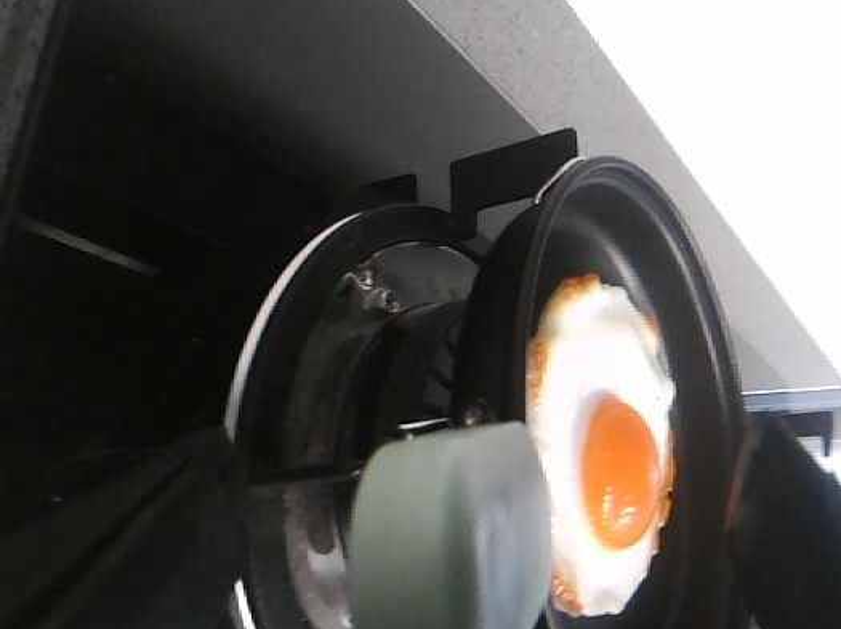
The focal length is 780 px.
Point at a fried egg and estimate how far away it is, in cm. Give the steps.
Location: (599, 384)
Edge pixels: (600, 282), (600, 613)
Span in pixels = 613 − 282 = 331 px
True span ≈ 9.8 cm
Distance = focal length × true span / span in pixels = 780 × 9.8 / 331 = 23.1 cm
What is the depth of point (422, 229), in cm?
27.0
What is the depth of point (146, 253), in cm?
19.3
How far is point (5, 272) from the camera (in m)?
0.164
